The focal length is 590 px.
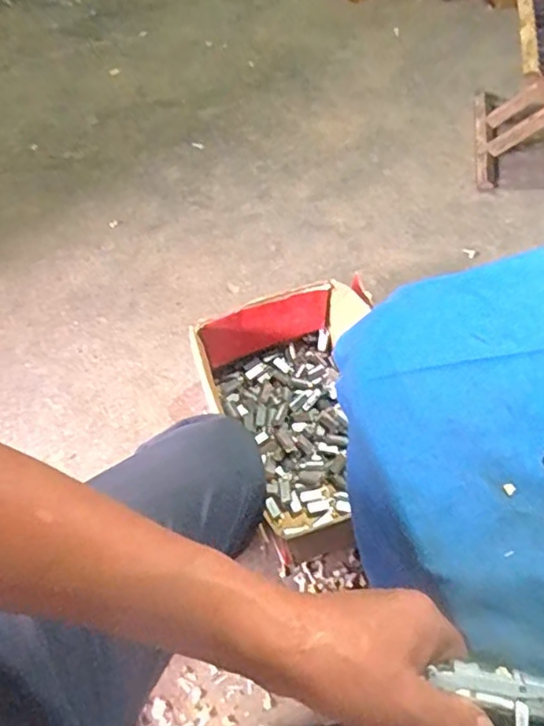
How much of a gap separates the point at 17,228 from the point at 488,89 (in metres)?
1.25

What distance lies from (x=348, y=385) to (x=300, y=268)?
0.86m

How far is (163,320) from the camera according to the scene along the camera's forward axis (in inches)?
46.31

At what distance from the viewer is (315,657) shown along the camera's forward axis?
268 mm

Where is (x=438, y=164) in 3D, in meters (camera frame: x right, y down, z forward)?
(0.403, -0.483, 1.399)

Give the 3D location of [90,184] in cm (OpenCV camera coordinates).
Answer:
(-42.6, -41.9, 137.7)

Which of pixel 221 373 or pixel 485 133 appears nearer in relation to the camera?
pixel 221 373

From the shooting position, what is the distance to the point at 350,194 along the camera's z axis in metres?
1.36

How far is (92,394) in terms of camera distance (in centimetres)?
110.9

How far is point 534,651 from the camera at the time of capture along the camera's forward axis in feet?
1.04

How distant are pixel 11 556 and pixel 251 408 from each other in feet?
2.61

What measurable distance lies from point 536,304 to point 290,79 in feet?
4.47

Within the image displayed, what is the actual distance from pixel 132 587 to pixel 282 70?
1607 millimetres

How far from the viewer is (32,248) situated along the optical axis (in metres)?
1.27

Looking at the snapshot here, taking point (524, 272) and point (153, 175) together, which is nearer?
point (524, 272)

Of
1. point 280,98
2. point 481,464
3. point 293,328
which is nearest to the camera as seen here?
point 481,464

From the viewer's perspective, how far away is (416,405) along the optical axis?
15.44 inches

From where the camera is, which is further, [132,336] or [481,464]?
[132,336]

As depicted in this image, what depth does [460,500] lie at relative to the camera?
1.182 feet

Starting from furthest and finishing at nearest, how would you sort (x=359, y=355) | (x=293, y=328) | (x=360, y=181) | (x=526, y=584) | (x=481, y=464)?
(x=360, y=181), (x=293, y=328), (x=359, y=355), (x=481, y=464), (x=526, y=584)

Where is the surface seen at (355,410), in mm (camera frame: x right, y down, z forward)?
(57, 32, 400)

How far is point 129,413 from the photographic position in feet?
3.62

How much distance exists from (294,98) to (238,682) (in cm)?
133.3
